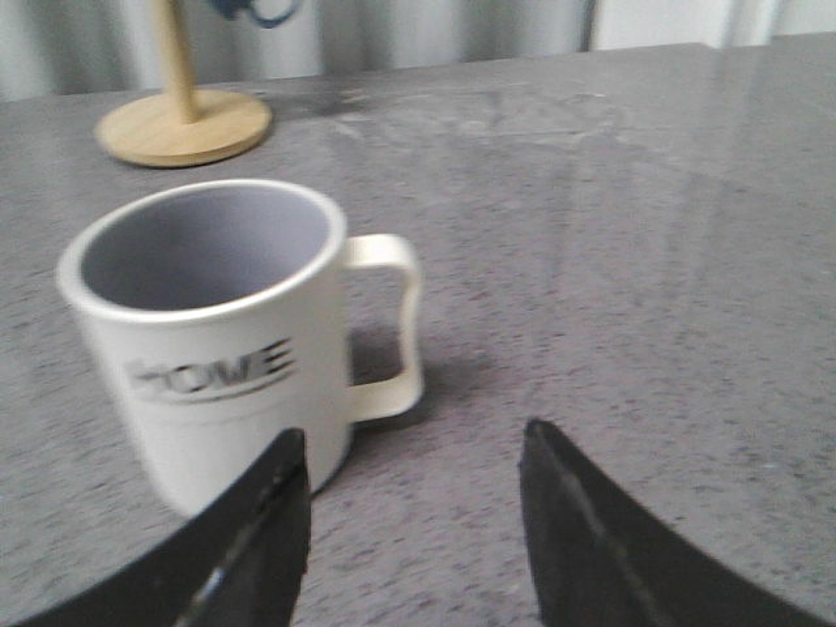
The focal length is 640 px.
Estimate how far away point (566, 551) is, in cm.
8.7
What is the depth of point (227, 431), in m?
0.20
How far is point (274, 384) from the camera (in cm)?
19.7
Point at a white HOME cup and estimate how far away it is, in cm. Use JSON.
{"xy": [204, 288], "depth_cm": 24.4}
